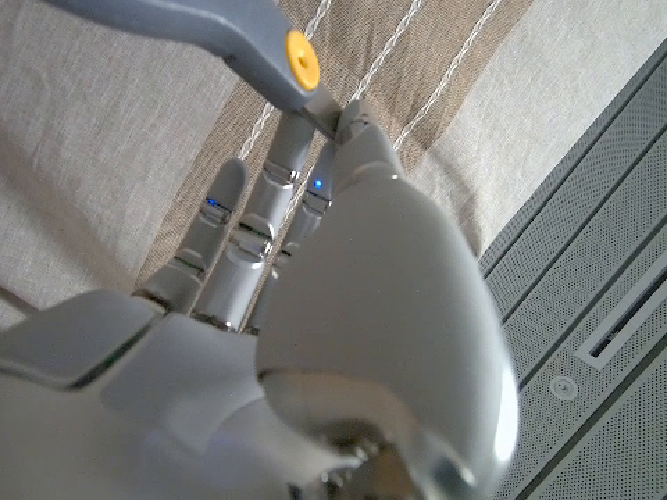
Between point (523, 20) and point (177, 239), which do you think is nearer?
point (177, 239)

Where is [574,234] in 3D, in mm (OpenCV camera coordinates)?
(924, -53, 1291)

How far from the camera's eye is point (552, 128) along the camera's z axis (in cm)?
65.8

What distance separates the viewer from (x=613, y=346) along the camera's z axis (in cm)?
105.8

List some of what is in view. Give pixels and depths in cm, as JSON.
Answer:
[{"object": "grey scissors", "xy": [203, 25], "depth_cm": 6.8}]

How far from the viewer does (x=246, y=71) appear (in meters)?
0.086

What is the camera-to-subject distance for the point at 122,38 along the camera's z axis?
373 millimetres

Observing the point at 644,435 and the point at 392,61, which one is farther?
the point at 644,435

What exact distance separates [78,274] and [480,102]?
28.32 inches

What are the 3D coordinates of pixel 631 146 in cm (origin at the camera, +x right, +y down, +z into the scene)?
(113.3, -36.3, 131.1)

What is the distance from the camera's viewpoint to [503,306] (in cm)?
132.3

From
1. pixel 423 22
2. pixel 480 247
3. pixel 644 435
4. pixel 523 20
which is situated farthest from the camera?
pixel 644 435

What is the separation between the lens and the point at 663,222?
3.730 feet

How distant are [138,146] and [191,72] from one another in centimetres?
11.8

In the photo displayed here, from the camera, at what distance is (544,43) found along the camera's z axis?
0.591m

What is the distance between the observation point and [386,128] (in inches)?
21.25

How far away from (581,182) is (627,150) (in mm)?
166

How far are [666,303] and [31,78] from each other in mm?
1571
